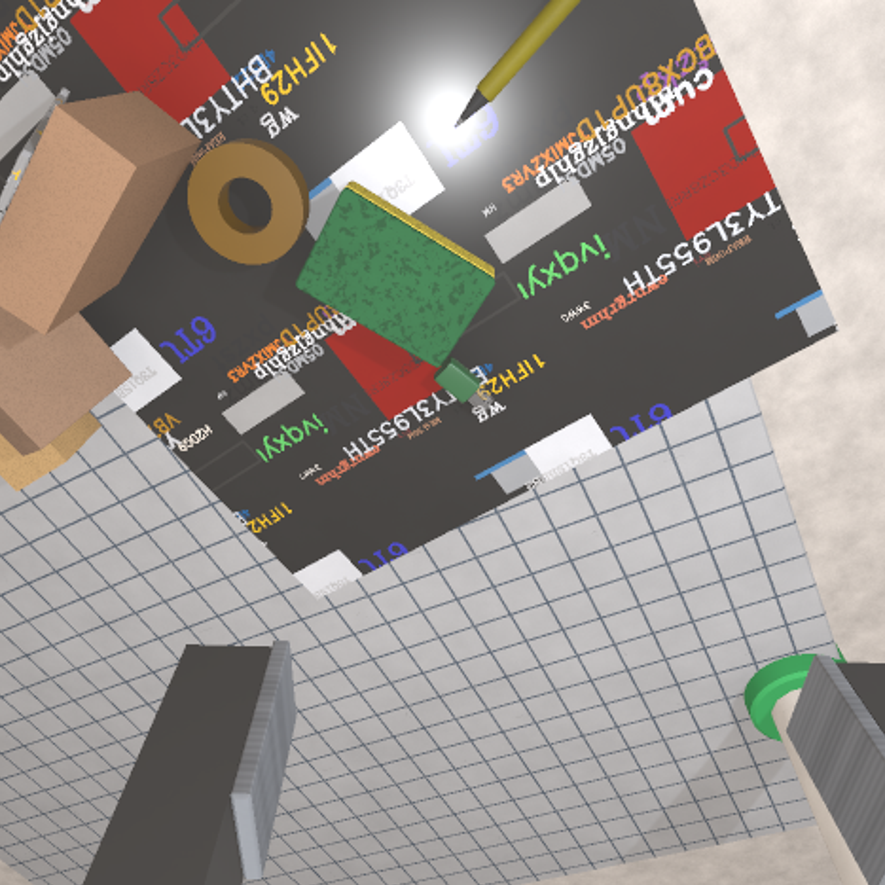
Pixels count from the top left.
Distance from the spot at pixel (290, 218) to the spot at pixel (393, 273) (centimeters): 7
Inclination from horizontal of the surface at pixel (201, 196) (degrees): 0
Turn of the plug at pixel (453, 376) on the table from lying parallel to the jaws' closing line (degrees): 39
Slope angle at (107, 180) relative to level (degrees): 0
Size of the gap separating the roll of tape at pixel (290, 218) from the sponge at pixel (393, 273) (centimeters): 1
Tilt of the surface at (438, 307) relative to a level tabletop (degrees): 0
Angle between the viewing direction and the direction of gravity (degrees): 30
